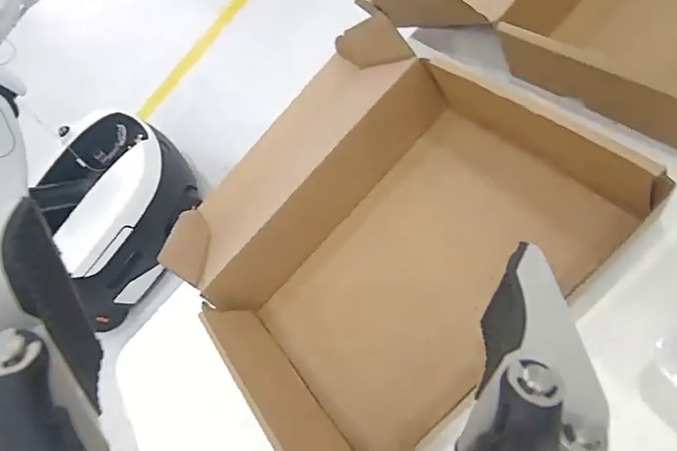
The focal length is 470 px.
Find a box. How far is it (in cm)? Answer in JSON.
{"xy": [347, 257], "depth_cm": 45.9}
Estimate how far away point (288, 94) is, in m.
1.636
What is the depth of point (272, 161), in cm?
65.2
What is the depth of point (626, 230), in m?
0.331
